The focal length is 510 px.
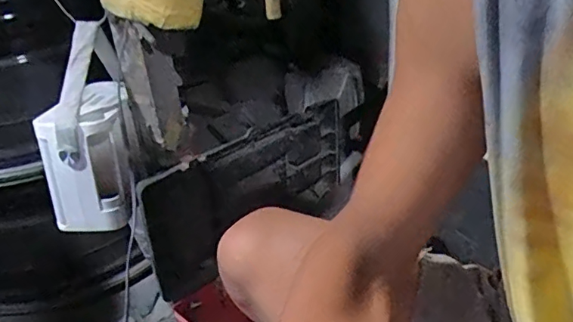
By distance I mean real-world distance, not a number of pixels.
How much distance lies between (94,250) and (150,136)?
0.362 m

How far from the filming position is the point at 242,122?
1394 millimetres

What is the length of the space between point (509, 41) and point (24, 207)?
33.82 inches

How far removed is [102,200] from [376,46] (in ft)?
3.079

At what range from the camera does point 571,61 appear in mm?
207

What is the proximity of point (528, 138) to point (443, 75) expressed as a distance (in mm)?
58

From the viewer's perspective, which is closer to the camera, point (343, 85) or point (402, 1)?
point (402, 1)

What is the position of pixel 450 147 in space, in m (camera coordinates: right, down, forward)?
(0.097, -0.008, 0.302)

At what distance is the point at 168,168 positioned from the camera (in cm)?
69.7

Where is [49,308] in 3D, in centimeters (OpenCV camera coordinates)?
(-44.2, 27.4, 95.2)

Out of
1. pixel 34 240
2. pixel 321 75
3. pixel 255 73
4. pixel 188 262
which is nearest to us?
pixel 188 262

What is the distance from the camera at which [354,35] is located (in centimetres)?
131.8

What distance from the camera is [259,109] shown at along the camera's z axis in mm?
1519

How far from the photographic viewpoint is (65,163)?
24.39 inches

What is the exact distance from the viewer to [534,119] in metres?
0.227

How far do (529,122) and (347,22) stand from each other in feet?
3.658

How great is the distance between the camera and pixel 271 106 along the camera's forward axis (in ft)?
5.141

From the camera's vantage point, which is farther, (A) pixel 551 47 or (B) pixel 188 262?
(B) pixel 188 262

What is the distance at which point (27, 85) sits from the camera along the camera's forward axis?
860mm

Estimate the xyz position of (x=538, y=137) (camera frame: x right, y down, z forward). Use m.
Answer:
(0.113, -0.010, 0.230)

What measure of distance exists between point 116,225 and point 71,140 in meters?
0.139

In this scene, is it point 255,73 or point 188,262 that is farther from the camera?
point 255,73

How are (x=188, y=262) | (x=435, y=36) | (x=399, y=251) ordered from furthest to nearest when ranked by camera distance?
(x=188, y=262)
(x=399, y=251)
(x=435, y=36)
